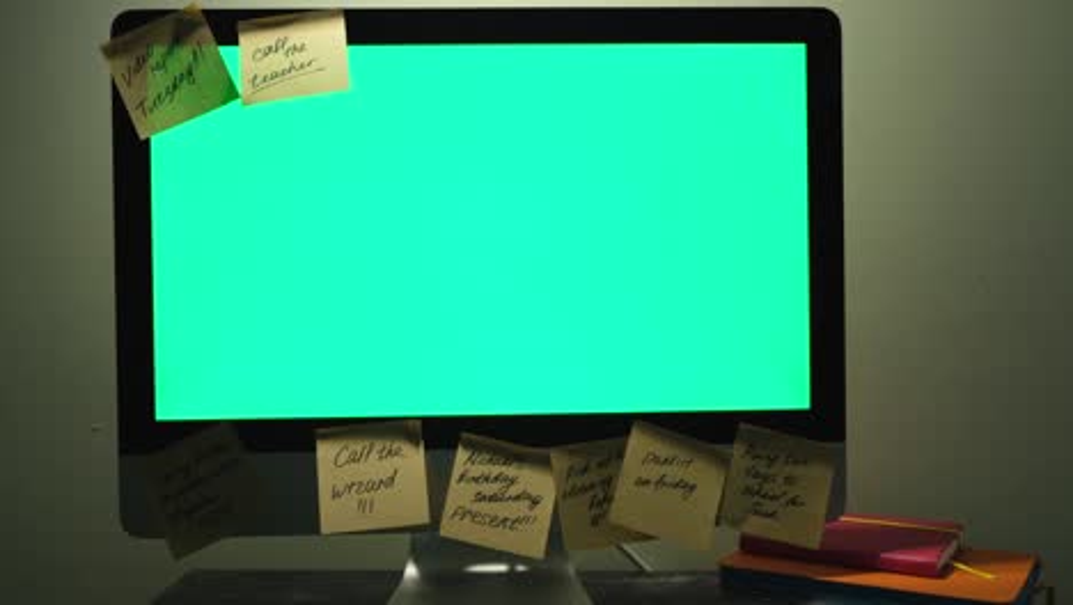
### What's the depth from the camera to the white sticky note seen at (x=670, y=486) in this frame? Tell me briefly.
4.0 feet or so.

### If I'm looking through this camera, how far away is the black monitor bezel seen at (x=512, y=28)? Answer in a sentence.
That's 4.0 feet.

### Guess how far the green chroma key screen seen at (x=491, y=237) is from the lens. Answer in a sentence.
That's 4.0 feet.

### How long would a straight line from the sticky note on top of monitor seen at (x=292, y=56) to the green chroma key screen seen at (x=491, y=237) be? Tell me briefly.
Estimated: 0.6 feet.

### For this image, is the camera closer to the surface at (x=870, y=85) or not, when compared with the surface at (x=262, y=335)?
no

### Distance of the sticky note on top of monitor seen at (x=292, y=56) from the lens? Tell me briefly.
Somewhere near 3.9 feet.

